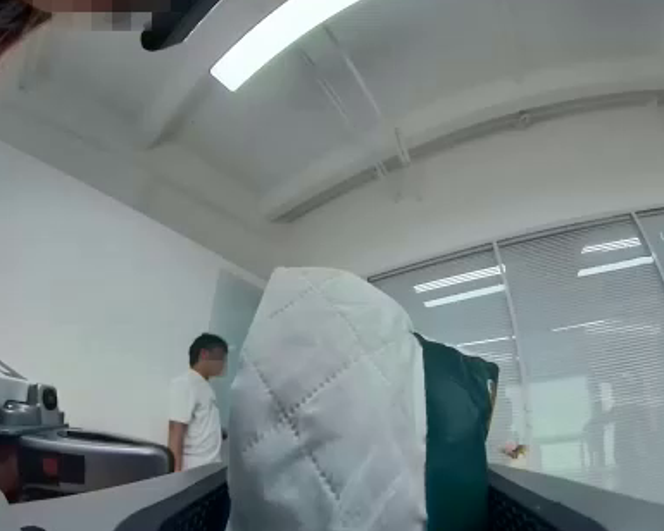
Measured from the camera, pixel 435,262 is 193 cm away.
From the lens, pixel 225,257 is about 231 cm away.
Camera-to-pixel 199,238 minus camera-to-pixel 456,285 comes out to 42 cm.
